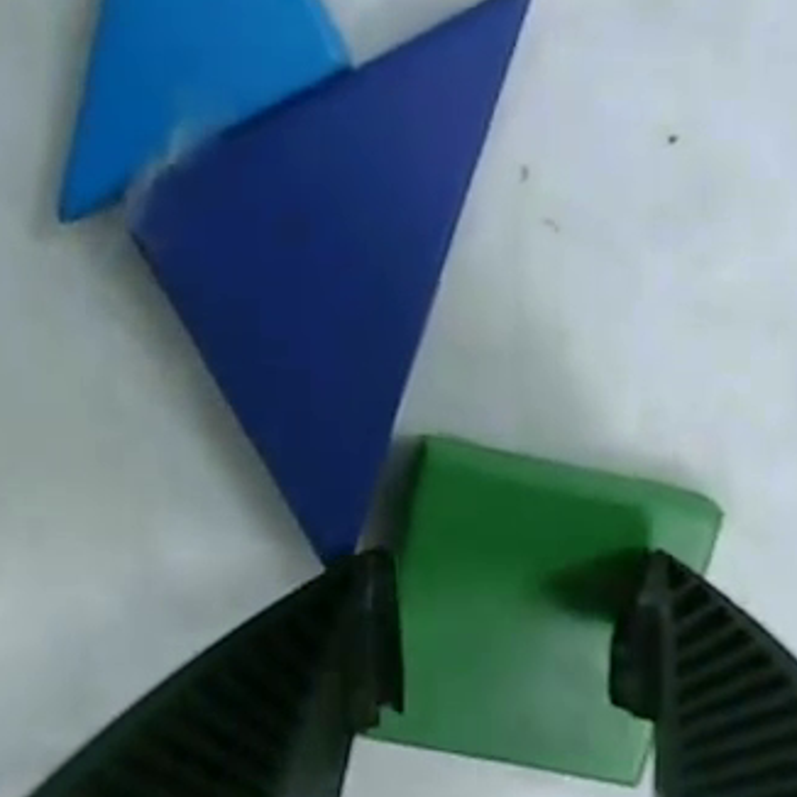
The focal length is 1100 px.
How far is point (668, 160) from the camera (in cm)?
11.8
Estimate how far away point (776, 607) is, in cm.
13.1
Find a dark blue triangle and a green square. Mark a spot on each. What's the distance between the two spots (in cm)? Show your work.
Dark blue triangle: at (319, 245), depth ≈ 11.4 cm
Green square: at (512, 671), depth ≈ 12.7 cm
Gap across the image ≈ 5.1 cm
Depth gap = 12.7 − 11.4 = 1.3 cm
Straight-line distance = √(gap across the image² + depth gap²) = √(5.1² + 1.3²) = 5.3 cm
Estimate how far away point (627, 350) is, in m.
0.123
